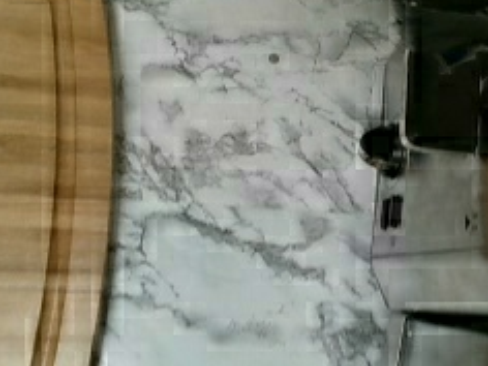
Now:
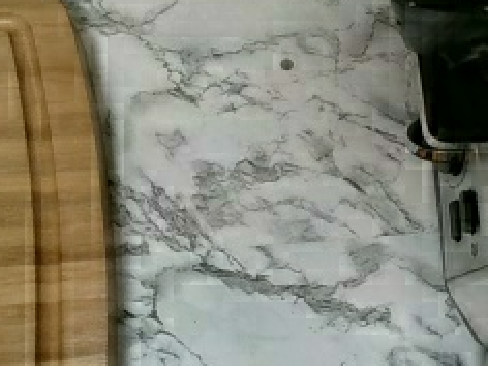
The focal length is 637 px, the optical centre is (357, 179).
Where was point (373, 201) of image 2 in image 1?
[326, 183]
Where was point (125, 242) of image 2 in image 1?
[123, 188]
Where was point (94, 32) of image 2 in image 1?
[117, 5]
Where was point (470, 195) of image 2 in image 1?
[397, 200]
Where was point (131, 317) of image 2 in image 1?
[121, 248]
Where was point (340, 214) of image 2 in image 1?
[298, 189]
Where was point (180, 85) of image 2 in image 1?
[184, 63]
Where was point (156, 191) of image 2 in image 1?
[153, 149]
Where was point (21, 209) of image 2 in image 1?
[46, 151]
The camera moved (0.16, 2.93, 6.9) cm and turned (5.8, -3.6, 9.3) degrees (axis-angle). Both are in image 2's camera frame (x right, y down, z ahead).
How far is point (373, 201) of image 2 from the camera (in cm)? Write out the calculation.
Match in image 1: (326, 183)
Lens distortion: small
Without the rotation = (326, 183) rotated by (-5.8, 3.6, -9.3) degrees = (372, 249)
Disparity in y = 249 - 201 = 48 px
Pixels from centre = 249 - 179 = 70 px
Depth = (focal length · move down - pixels from centre · move ahead) / disparity = (637 · 2.93 - 70 · 6.9) / 48 = (1866.41 - 483) / 48 = 1383.41 / 48 = 28.8 cm
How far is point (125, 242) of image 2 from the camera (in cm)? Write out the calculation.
Match in image 1: (123, 188)
Lens distortion: small
Without the rotation = (123, 188) rotated by (-5.8, 3.6, -9.3) degrees = (175, 286)
Disparity in x = 175 - 125 = 50 px
Pixels from centre = 175 - 357 = -182 px
Depth = (focal length · move right - pixels from centre · move ahead) / disparity = (637 · 0.16 - (-182) · 6.9) / 50 = (101.92 - (-1255.8)) / 50 = 1357.72 / 50 = 27.2 cm
